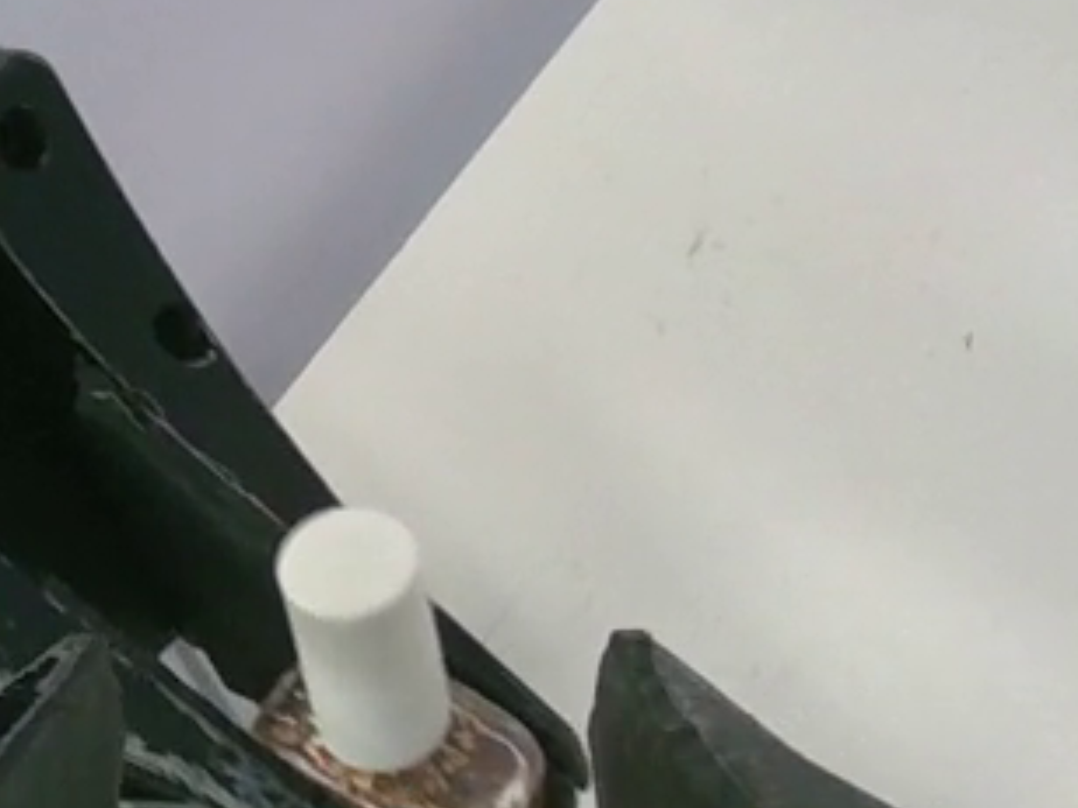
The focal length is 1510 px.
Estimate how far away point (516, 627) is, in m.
0.59
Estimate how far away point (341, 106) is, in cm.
74.2
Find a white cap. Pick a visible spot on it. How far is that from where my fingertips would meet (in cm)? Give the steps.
Where the fingertips would meet: at (360, 669), depth ≈ 14.9 cm
White cap: at (365, 634), depth ≈ 15.8 cm
Forward = object depth - fingertip depth = 15.8 - 14.9 = 0.9 cm
Right of the fingertips ≈ 0.0 cm
Down from the fingertips ≈ -0.2 cm
Total distance = √(forward² + right² + down²) = √(0.9² + 0.0² + (-0.2)²) = 0.9 cm
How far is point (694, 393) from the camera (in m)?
0.58
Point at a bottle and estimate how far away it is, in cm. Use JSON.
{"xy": [407, 746], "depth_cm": 17.5}
